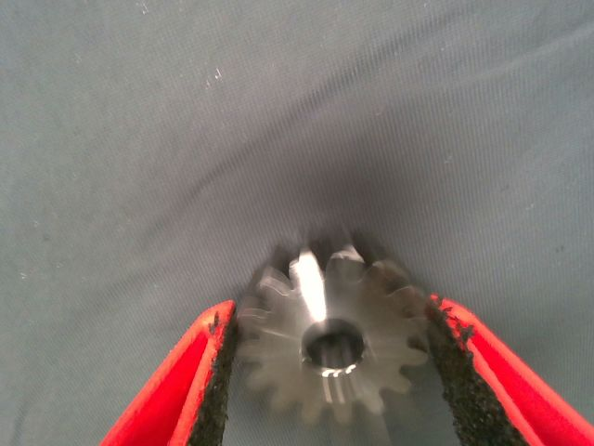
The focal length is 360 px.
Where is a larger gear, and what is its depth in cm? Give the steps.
Pixel: (329, 336)
Edge pixels: (243, 339), (423, 330)
Apparent size = √((423 - 243)² + (339 - 330)²) = 180 px
Real size ≈ 4.4 cm
Distance = focal length × real size / apparent size = 360 × 4.4 / 180 = 8.8 cm
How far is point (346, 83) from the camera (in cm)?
10.3
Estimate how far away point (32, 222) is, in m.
0.112
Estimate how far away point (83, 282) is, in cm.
11.8
